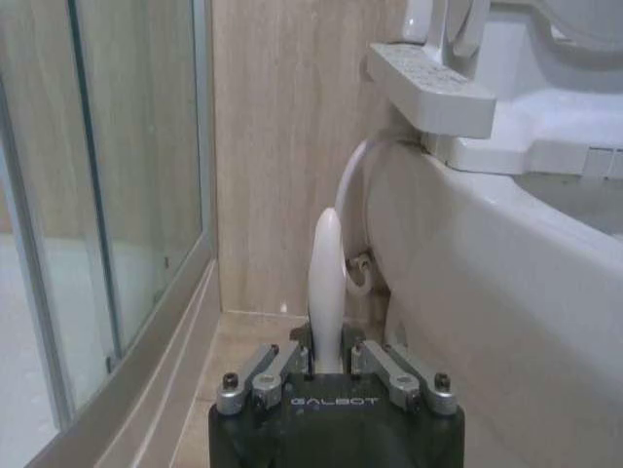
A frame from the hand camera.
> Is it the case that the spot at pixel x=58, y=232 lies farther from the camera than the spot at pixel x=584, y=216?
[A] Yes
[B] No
B
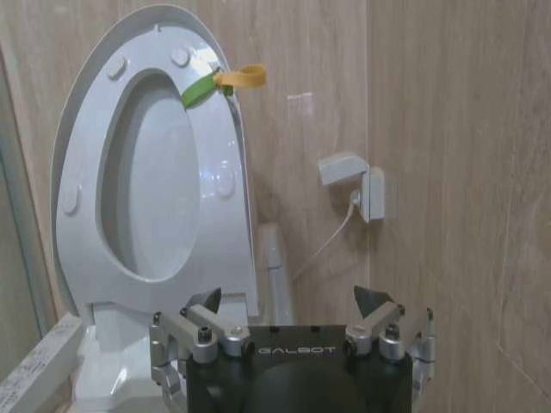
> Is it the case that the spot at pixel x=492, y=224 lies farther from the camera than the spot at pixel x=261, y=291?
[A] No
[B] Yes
A
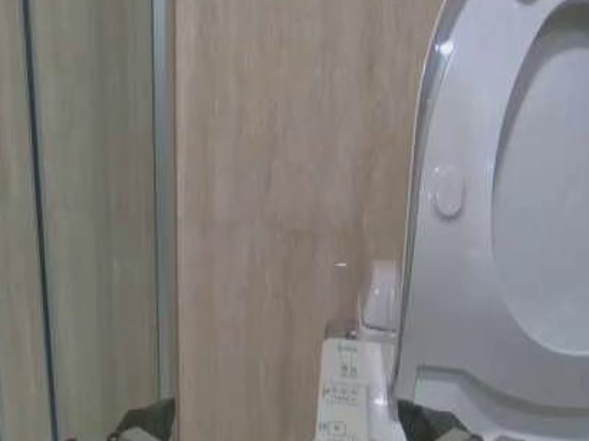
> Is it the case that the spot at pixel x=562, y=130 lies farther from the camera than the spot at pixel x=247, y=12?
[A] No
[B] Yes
A
